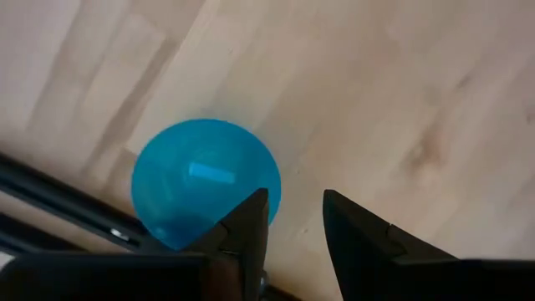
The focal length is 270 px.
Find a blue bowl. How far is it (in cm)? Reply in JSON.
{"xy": [205, 163], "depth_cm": 24.3}
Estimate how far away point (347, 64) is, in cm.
24.6
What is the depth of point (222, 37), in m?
0.230
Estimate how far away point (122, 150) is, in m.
0.245
